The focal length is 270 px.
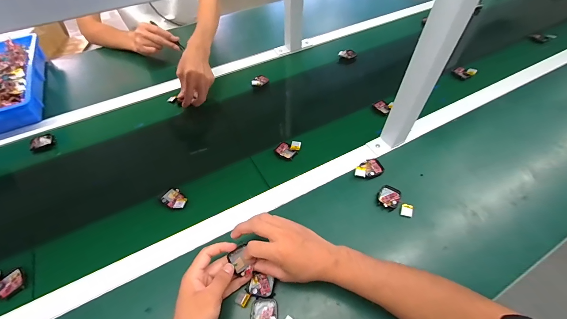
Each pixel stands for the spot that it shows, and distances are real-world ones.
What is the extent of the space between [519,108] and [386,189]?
439 mm

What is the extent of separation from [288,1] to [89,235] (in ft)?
2.248

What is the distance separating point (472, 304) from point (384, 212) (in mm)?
183

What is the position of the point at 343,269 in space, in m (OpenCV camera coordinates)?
(0.082, 0.150, 0.366)

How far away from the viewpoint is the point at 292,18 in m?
0.723

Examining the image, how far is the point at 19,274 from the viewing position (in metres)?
0.429

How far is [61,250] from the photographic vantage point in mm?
453

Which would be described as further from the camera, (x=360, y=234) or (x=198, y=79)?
(x=198, y=79)

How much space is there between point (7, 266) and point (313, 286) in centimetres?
48.8

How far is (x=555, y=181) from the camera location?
51.2 cm

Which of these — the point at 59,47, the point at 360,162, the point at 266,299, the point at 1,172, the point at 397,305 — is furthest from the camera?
the point at 59,47

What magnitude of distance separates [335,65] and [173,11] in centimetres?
58.8

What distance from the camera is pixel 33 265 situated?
446 mm

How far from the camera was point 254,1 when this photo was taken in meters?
2.330

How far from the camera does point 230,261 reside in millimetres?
402

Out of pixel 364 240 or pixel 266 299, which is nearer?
pixel 266 299

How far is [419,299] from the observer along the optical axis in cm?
34.5

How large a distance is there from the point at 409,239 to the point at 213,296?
1.100ft

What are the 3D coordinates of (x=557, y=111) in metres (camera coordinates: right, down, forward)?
(0.684, -0.119, 0.666)

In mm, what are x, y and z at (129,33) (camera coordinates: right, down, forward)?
(-446, -363, 782)

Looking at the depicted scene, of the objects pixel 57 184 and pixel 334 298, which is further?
pixel 57 184

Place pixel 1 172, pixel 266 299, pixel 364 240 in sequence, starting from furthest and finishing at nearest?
pixel 1 172
pixel 364 240
pixel 266 299

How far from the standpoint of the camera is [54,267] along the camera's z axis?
1.448ft
